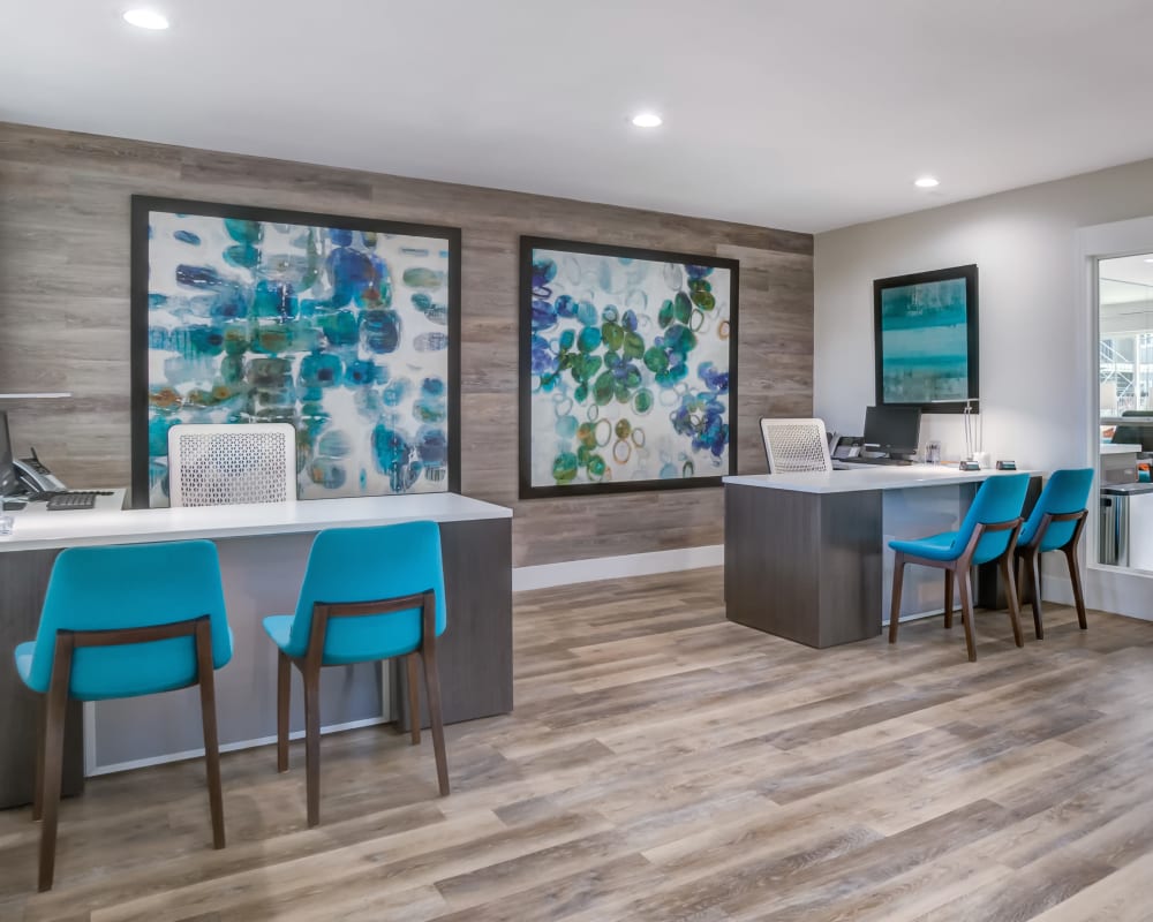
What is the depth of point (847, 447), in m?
6.023
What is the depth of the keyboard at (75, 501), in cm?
323.8
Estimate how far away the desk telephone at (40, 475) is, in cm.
339.5
